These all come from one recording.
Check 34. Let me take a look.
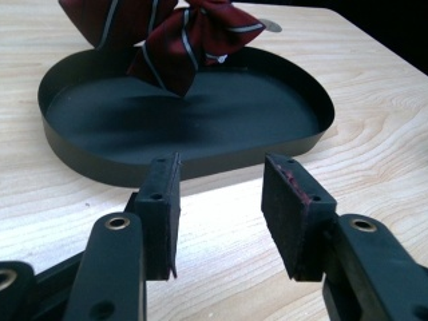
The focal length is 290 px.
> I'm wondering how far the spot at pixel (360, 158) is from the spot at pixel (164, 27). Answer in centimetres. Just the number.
24.8
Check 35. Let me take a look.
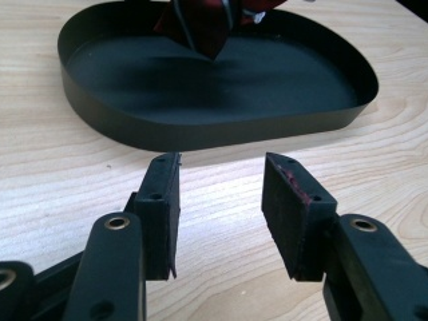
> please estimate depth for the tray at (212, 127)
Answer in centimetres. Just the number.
19.6
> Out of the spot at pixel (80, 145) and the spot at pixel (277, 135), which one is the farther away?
spot at pixel (277, 135)
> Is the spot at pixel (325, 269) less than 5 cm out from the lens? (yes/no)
No
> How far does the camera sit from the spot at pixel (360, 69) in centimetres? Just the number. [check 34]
49.7
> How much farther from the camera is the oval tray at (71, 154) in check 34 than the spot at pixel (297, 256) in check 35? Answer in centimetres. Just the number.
12.3
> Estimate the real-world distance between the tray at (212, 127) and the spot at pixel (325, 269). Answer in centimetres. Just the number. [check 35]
13.3
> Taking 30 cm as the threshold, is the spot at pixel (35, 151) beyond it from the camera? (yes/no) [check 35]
No
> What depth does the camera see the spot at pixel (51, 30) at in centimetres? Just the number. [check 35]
24.9
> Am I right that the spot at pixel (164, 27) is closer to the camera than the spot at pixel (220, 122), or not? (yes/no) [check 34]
Yes
